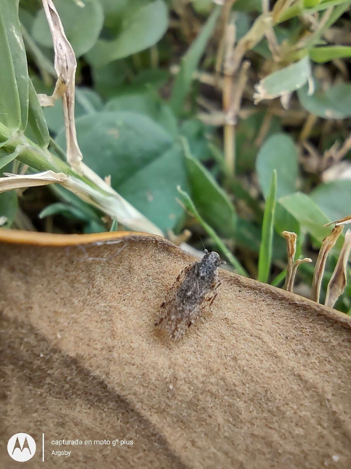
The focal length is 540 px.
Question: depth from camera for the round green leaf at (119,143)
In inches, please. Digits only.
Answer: 3.3

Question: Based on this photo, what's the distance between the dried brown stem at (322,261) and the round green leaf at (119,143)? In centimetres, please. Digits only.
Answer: 3.5

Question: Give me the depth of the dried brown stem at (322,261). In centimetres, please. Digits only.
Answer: 7.2

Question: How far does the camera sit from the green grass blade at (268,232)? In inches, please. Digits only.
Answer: 3.0

